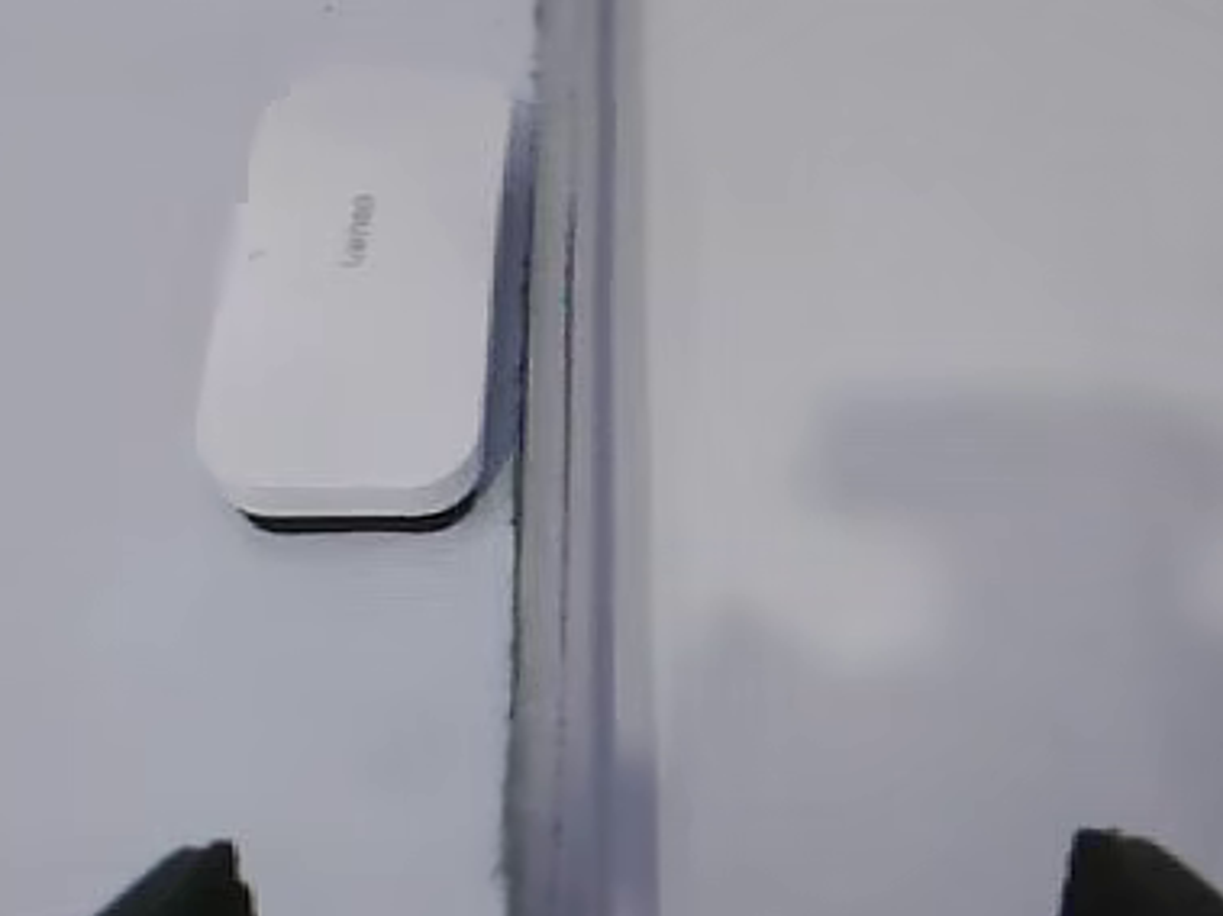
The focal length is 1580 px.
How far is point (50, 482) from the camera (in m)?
0.368
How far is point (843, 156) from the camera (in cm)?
43.2
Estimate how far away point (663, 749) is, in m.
0.336
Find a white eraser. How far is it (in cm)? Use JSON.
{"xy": [350, 337], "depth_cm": 34.8}
